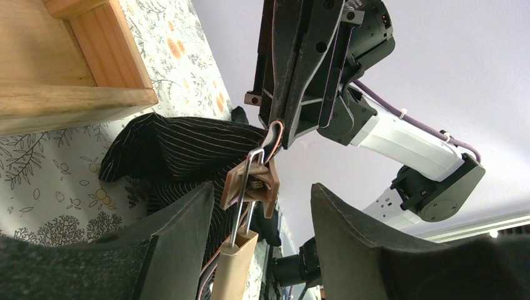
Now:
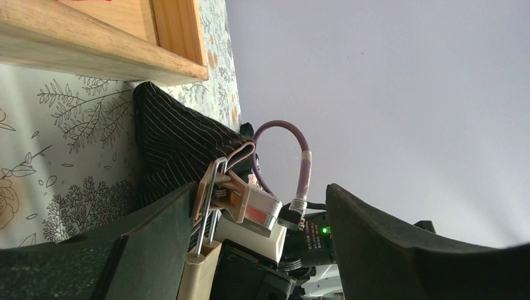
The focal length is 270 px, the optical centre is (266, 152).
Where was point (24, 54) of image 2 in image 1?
out of view
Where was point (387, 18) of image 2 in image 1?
out of view
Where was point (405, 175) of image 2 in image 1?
hidden
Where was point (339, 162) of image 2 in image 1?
hidden
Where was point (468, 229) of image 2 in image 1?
[501, 167]
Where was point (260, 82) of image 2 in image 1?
[243, 59]
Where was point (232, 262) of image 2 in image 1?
moved
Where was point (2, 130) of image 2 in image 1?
out of view
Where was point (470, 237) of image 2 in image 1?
[505, 174]
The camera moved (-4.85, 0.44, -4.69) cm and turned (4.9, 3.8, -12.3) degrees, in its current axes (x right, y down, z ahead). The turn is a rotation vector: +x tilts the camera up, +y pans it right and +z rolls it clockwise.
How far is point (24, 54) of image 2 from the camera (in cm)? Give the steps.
Same point in image 1: out of view, so can't triangulate
Estimated depth ~ 12.6 cm
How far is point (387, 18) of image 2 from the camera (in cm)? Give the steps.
Same point in image 1: out of view, so can't triangulate
Estimated depth ~ 77.0 cm
